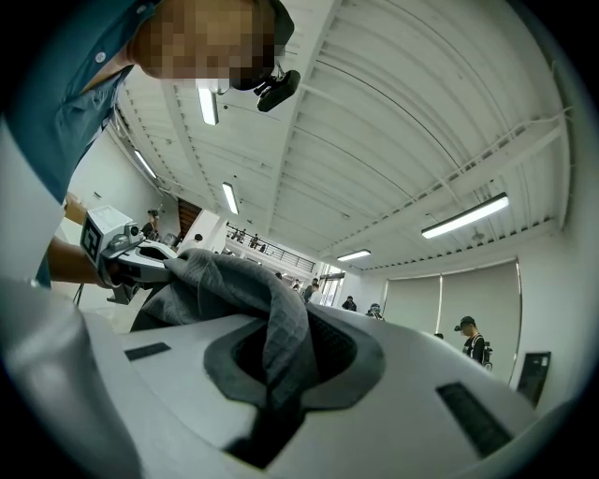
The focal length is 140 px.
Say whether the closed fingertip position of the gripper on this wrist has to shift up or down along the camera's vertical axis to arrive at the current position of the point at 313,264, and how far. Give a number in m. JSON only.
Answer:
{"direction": "down", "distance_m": 0.958}

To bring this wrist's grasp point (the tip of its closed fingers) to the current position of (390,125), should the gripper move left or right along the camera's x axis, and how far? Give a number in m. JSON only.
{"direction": "right", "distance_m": 0.796}

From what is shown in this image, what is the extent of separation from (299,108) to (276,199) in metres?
1.72

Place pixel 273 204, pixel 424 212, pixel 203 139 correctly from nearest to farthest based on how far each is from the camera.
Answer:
pixel 424 212 → pixel 203 139 → pixel 273 204

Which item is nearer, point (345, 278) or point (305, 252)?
point (305, 252)

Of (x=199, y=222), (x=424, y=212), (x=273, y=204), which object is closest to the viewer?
(x=424, y=212)

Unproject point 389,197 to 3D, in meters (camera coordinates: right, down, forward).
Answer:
(1.177, -0.525, 1.637)

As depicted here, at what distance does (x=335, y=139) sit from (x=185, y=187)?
158.03 inches

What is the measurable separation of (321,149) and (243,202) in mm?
2362

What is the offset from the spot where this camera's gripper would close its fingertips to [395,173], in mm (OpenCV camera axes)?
(1058, -761, 1199)

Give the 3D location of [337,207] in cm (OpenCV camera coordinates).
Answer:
(61.4, -50.2, 223.5)

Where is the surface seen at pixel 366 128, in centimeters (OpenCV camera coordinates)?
(60.7, -99.5, 103.0)

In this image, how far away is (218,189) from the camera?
2974 millimetres

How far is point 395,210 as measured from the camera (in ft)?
5.84

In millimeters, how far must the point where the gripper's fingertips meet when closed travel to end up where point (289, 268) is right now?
5132

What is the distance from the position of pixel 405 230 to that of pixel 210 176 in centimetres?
388.9

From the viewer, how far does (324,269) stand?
18.032 ft

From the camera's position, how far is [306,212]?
2.71 meters

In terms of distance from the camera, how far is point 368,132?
1.05 m

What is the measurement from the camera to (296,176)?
75.38 inches

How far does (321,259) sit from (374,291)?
192.8 centimetres

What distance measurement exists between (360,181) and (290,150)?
93.8 centimetres

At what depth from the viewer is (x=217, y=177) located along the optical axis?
2.52 meters

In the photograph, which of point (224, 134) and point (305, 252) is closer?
point (224, 134)

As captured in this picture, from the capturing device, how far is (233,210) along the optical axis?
301.7cm

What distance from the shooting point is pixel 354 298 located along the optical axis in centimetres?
466.0

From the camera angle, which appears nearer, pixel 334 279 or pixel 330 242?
pixel 330 242
